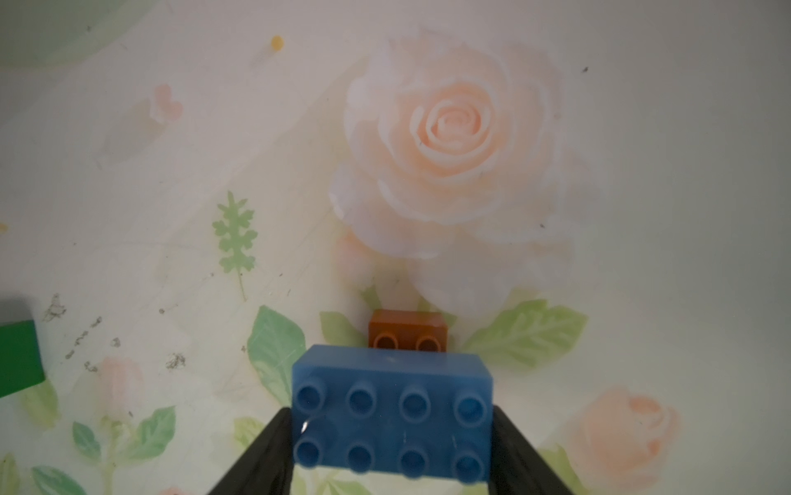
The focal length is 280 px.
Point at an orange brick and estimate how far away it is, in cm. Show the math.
Location: (408, 329)
Endpoints: (368, 328), (447, 332)
Apparent size = sqrt((447 - 368)^2 + (332 - 328)^2) = 79 px
Real size: about 3.3 cm
Depth = focal length * real size / apparent size = 280 * 3.3 / 79 = 11.7 cm
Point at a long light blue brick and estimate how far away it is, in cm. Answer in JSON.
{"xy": [391, 411], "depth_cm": 8.4}
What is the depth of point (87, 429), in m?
0.149
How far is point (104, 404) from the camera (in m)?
0.147
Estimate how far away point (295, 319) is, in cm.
13.6
